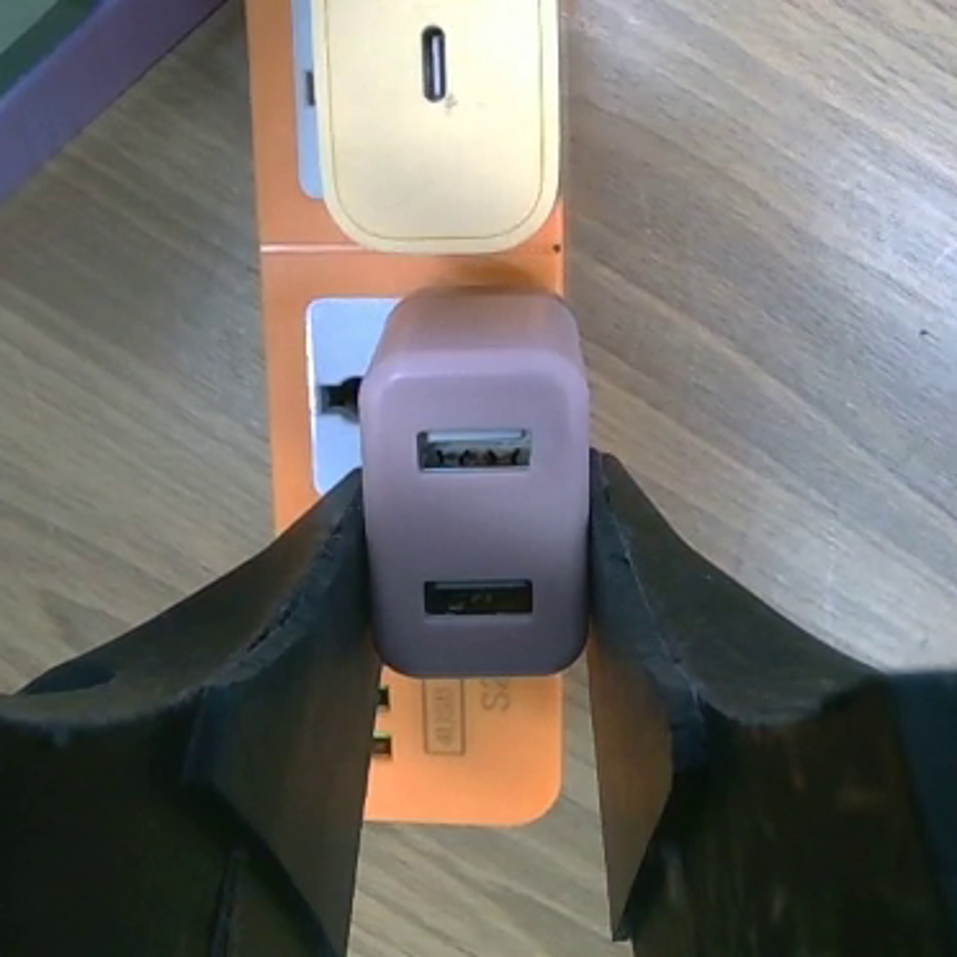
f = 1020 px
grip width for the dusty-mauve two-port USB charger plug - 1.0 inches
d(the pale yellow square charger @ (441,57), the dusty-mauve two-port USB charger plug @ (479,446)) - 1.7 inches
the dusty-mauve two-port USB charger plug measured length - 1.9 inches
camera-nearest of the long orange plastic power strip and the pale yellow square charger - The pale yellow square charger
camera range to the dusty-mauve two-port USB charger plug - 4.5 inches
